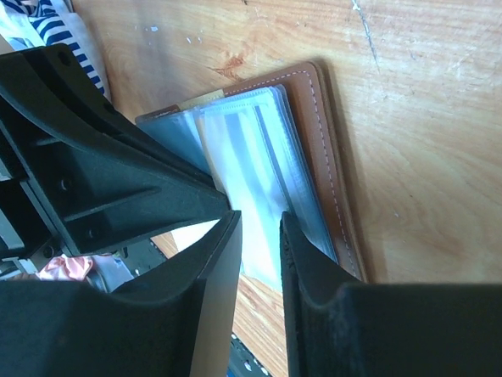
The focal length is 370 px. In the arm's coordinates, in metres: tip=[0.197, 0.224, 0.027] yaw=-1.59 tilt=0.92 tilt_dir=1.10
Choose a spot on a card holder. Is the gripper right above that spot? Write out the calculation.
Card holder: at (256, 157)
Going straight down, the gripper lands at: (293, 201)
Error right in the image ≈ -0.010 m
Error up in the image ≈ 0.022 m
Image right, in the arm's axes = (cos(yaw), sin(yaw)) = (cos(-1.59), sin(-1.59)) = (-0.019, -1.000)
Image up, in the arm's axes = (-sin(yaw), cos(yaw)) = (1.000, -0.019)
Move = error right × image right + error up × image up = -0.010 × (-0.019, -1.000) + 0.022 × (1.000, -0.019) = (0.022, 0.010) m
Goal = tip + move = (0.197, 0.224) + (0.022, 0.010) = (0.219, 0.234) m
Distance to move = √(0.022² + 0.010²) = 0.024 m
Lined up (within 0.02 m)? 0.024 ≥ 0.02, so no
